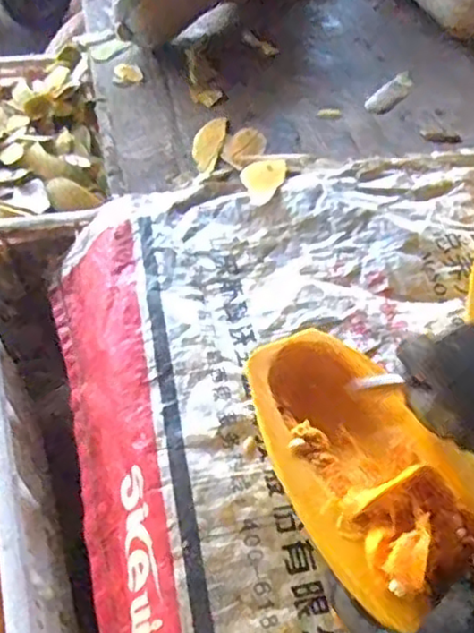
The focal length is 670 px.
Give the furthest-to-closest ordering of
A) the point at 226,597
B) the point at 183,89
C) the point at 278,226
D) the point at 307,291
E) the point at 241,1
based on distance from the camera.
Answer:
1. the point at 241,1
2. the point at 183,89
3. the point at 278,226
4. the point at 307,291
5. the point at 226,597

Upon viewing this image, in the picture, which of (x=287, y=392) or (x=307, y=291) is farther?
(x=307, y=291)

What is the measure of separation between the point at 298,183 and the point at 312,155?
0.064m

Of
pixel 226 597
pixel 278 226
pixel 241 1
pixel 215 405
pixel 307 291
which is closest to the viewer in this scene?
pixel 226 597

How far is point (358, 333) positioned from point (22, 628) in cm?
32.6

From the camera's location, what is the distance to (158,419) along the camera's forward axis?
0.502 metres

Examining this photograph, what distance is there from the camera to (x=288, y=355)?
0.460 m

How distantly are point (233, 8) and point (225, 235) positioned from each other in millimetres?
431

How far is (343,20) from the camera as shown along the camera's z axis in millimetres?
900

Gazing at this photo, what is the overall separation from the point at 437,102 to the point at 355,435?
0.470 meters

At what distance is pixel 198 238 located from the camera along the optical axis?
628 millimetres

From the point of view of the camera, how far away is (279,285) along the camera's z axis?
0.586 metres

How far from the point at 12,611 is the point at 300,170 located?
1.569 feet

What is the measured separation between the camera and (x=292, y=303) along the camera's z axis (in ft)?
1.849

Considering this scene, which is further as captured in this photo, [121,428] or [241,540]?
[121,428]

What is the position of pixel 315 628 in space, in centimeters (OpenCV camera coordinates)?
(4.9, 19.3, 40.9)

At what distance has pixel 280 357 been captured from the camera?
0.458 m

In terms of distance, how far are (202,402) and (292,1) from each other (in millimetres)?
679

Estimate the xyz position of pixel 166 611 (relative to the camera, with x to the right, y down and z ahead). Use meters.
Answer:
(-0.045, 0.188, 0.425)

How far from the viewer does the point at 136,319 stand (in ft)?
1.851

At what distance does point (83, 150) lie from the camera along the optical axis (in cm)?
84.3

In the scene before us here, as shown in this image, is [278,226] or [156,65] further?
[156,65]

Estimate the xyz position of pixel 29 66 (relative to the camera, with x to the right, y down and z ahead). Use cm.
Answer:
(-29.1, -35.1, 94.8)
